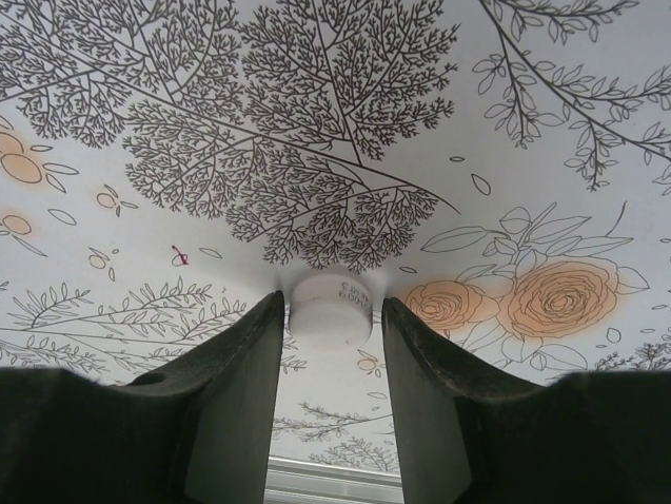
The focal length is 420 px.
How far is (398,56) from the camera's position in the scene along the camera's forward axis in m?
0.098

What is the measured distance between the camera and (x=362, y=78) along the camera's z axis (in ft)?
0.332

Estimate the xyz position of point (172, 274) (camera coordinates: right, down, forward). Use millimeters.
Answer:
(-58, 8, 147)

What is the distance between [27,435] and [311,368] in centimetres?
15.1

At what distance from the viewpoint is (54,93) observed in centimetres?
10.8

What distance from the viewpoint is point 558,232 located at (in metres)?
0.127

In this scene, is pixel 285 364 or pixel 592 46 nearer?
pixel 592 46

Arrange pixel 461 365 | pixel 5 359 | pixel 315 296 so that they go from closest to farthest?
pixel 461 365
pixel 315 296
pixel 5 359

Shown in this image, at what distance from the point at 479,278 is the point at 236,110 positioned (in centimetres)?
9.4

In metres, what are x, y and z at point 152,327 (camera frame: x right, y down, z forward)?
(-0.074, 0.030, 0.167)

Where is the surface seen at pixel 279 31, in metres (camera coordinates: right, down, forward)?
(-0.013, -0.051, 0.095)

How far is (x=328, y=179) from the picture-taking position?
12.0 cm

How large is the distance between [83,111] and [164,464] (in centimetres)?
9.8

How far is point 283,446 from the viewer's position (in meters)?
0.225

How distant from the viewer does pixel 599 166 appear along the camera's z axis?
0.368 ft

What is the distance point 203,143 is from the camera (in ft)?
0.376

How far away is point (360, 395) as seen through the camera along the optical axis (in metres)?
0.190

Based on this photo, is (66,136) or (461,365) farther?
(66,136)

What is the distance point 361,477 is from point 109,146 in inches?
8.85

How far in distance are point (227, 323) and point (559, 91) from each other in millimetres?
134

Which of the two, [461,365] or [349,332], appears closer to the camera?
[461,365]

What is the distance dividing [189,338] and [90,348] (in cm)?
4.7

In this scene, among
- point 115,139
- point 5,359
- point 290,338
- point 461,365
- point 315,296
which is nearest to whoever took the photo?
point 461,365
